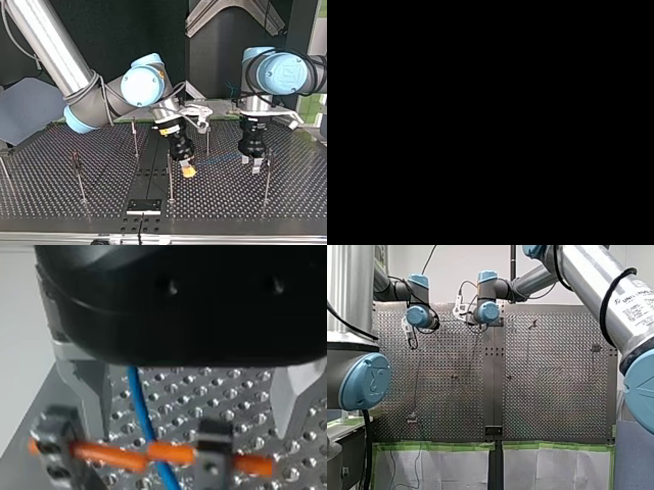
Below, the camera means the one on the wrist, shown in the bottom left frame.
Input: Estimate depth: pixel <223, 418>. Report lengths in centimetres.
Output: 30.7
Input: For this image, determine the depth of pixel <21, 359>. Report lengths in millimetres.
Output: 1513
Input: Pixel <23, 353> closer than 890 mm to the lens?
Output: no
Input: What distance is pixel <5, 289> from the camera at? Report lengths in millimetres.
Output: 1801
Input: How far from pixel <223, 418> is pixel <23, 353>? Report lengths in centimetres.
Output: 132.2
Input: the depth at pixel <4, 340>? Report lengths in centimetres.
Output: 158.7
